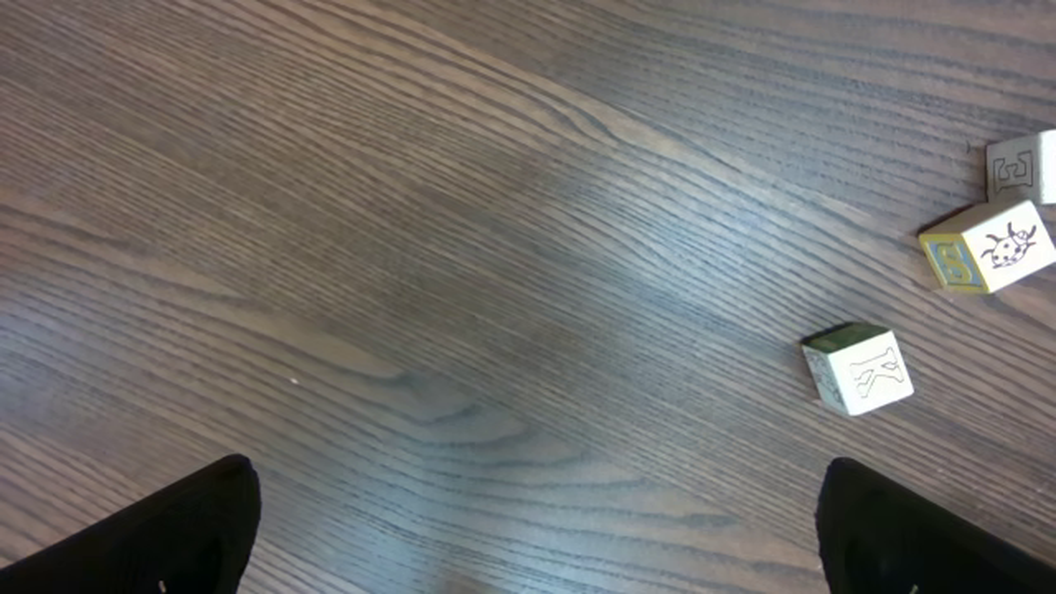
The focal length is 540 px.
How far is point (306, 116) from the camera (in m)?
0.269
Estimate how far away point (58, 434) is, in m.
0.291
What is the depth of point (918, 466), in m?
0.265
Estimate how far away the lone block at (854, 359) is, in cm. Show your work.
Real size ≈ 4.1 cm
Edge pixels: (842, 325), (873, 410)
Size in the image = √((873 − 842)² + (410 − 325)²) = 90 px
Distance = focal length × real size ÷ size in the image = 540 × 4.1 ÷ 90 = 24.6 cm
